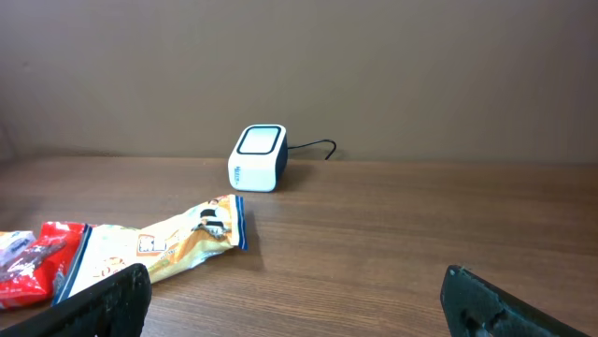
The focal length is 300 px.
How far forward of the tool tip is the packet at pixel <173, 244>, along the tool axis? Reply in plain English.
The remaining forward travel before the fingers are even with the packet at pixel <173, 244> is 215 mm.
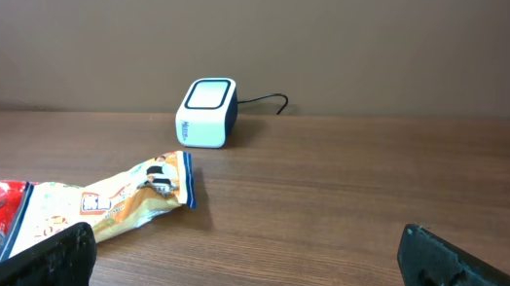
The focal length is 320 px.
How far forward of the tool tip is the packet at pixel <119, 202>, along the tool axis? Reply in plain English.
The remaining forward travel before the fingers are even with the packet at pixel <119, 202> is 214 mm.
